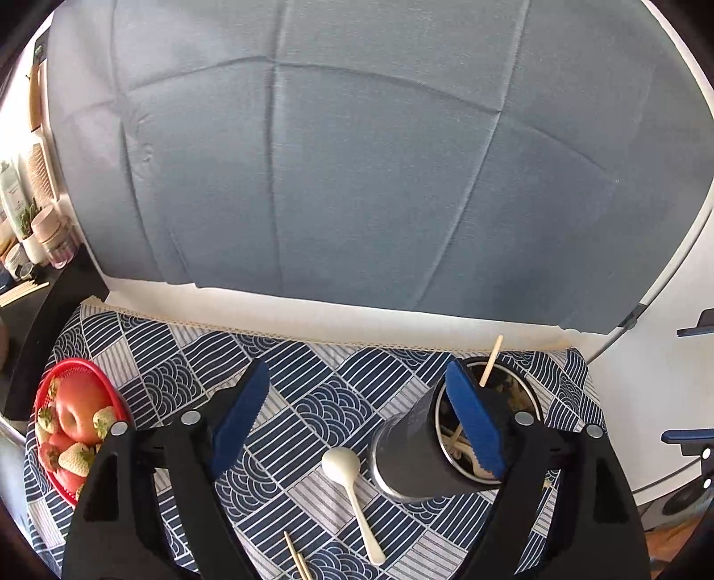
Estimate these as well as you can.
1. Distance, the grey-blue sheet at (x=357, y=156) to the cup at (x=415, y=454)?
around 27.0 centimeters
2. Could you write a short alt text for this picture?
Robot gripper fingers above a patterned navy and white tablecloth with a pale spoon, a dark cylindrical container and a red basket of fruit-like items.
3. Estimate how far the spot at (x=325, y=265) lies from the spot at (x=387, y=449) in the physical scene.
around 23.2 centimeters
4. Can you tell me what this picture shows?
It shows a table covered with a navy and white patterned cloth, holding a red basket of fruit-like items, a light-coloured spoon and a dark container with utensils in it, with black and blue gripper fingers in front and a creased grey sheet behind.
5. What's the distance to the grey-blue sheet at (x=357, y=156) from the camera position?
around 24.9 centimeters
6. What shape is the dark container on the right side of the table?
It is a cylinder with a round open top.
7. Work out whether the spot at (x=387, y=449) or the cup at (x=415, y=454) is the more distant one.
the spot at (x=387, y=449)
